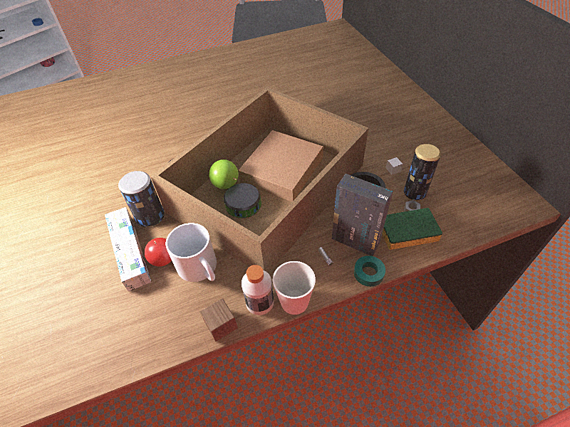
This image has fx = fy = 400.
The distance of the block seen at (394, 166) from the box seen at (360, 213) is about 26.9cm.
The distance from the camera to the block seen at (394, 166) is 97.5cm.
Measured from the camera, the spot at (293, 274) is 76.1cm away.
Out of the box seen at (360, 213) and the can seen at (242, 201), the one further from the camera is the can.
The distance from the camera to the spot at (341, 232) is 83.9cm.
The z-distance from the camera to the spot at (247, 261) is 82.3cm.
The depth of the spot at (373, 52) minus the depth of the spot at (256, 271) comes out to 66.9cm.
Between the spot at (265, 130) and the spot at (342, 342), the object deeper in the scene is the spot at (342, 342).
